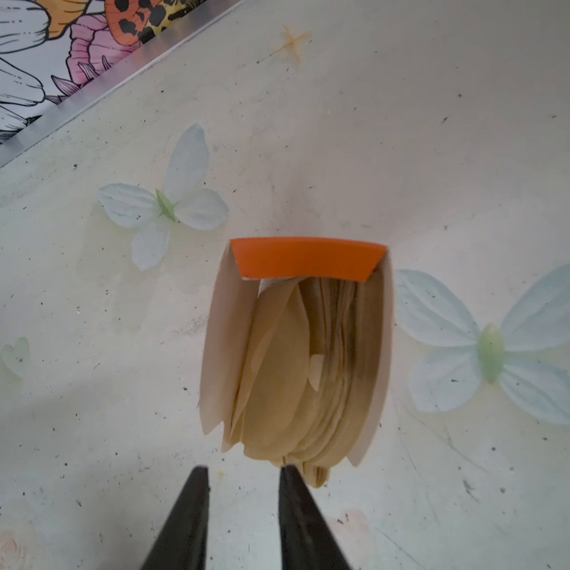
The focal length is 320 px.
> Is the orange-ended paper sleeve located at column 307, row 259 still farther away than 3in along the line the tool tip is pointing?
No.
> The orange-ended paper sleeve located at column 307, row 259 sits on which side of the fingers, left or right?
Right.
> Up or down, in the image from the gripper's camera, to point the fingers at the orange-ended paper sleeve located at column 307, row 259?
Up.
